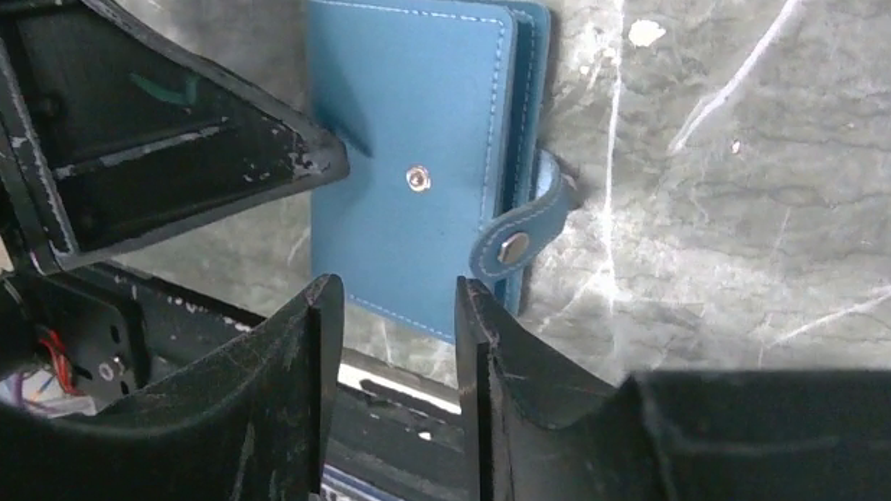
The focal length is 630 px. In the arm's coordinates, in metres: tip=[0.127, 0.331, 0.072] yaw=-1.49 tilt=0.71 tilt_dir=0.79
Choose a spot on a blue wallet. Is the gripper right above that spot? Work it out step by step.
Blue wallet: pixel (447, 208)
Where the gripper would land: (478, 232)
Offset right in the image: about -0.011 m
Offset up in the image: about 0.006 m
Image right, in the arm's axes = (cos(yaw), sin(yaw)) = (cos(-1.49), sin(-1.49)) = (0.081, -0.997)
Image up, in the arm's axes = (-sin(yaw), cos(yaw)) = (0.997, 0.081)
Move = offset right * image right + offset up * image up = -0.011 * (0.081, -0.997) + 0.006 * (0.997, 0.081) = (0.005, 0.011) m
Target = tip + move = (0.127, 0.331) + (0.005, 0.011) = (0.132, 0.342) m
Distance to move = sqrt(0.005^2 + 0.011^2) = 0.012 m
Lined up (within 0.02 m)? 0.012 < 0.02, so yes
